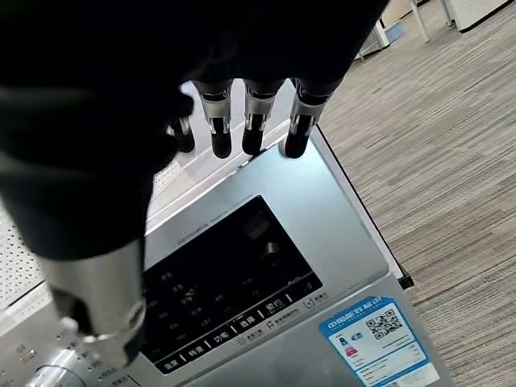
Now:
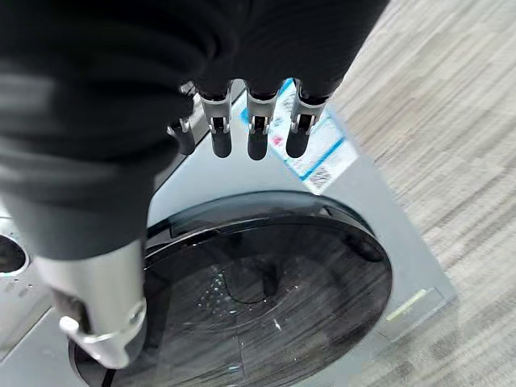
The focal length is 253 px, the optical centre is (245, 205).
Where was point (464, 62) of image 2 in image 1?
out of view
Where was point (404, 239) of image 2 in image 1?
out of view
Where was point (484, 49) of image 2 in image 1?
out of view
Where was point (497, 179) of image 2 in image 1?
out of view
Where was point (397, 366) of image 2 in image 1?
out of view
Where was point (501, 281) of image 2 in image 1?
out of view
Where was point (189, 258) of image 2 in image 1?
out of view
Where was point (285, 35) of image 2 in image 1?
on the gripper
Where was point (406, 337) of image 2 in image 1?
out of view
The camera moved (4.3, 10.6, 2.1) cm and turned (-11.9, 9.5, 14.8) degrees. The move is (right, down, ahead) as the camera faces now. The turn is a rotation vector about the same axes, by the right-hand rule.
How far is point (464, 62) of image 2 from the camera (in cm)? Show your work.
In image 1: out of view, so can't triangulate
Depth by eye: about 84.5 cm
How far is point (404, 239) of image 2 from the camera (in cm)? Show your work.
In image 1: out of view, so can't triangulate
Depth by eye: about 40.7 cm
